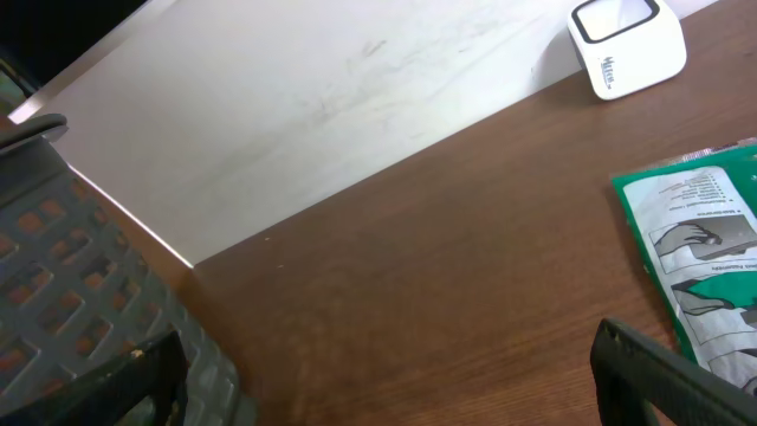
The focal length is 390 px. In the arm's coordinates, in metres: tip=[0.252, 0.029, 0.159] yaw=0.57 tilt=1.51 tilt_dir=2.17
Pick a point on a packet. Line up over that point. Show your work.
Packet: at (690, 199)
Spot straight below the gripper: below the image
Error right in the image ≈ 0.165 m
Error up in the image ≈ 0.168 m
Image right, in the arm's axes = (cos(yaw), sin(yaw)) = (cos(0.57), sin(0.57)) = (0.842, 0.540)
Image up, in the arm's axes = (-sin(yaw), cos(yaw)) = (-0.540, 0.842)
Move = error right × image right + error up × image up = 0.165 × (0.842, 0.540) + 0.168 × (-0.540, 0.842) = (0.048, 0.231) m
Target = tip + move = (0.252, 0.029) + (0.048, 0.231) = (0.300, 0.260) m
Distance to move = √(0.048² + 0.231²) = 0.236 m
Lined up already (within 0.02 m)? 0.236 ≥ 0.02, so no
